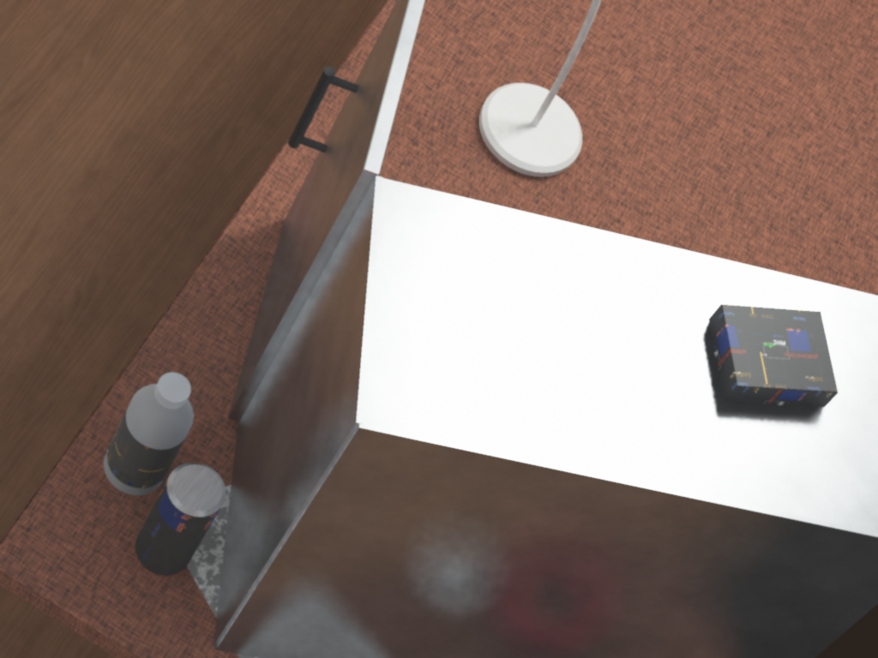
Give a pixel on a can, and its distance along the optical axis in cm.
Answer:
(180, 518), 218.5 cm

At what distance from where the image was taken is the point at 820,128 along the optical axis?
282.7cm

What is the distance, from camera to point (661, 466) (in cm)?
197.9

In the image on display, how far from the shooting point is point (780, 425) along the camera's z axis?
80.20 inches

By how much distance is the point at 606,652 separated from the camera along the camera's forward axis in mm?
2226

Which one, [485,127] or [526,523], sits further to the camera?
[485,127]

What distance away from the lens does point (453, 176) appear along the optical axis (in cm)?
262.3

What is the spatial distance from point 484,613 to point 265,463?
0.236 m

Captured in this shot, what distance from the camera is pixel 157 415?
2.213 metres

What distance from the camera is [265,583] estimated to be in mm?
2144

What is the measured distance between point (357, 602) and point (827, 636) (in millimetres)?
410

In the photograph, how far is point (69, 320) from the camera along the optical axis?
3.315 meters

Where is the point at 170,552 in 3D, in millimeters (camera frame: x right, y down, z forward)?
(-241, 200, 2239)

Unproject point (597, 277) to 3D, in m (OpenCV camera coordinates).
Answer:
(0.130, -0.043, 2.052)

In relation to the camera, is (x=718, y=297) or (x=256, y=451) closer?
(x=718, y=297)

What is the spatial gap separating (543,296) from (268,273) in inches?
20.82

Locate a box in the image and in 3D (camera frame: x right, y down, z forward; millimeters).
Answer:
[772, 355], at (272, 22, 2035)

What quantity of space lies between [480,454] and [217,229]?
158.6cm

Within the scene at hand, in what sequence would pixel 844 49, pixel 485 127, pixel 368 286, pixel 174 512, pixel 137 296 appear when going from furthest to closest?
pixel 137 296 → pixel 844 49 → pixel 485 127 → pixel 174 512 → pixel 368 286
